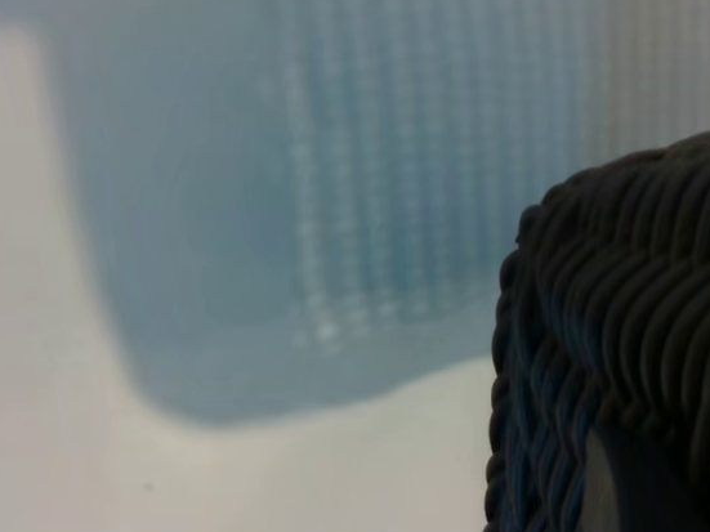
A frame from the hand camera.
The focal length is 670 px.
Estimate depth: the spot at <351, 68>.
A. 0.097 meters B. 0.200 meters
B
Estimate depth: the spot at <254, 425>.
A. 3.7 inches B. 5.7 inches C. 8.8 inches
C
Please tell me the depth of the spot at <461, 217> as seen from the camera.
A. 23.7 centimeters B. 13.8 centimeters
A
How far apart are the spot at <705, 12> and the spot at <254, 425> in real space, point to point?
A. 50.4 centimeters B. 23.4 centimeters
B
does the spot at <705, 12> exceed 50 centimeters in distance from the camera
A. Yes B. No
B
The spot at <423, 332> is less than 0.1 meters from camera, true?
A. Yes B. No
B
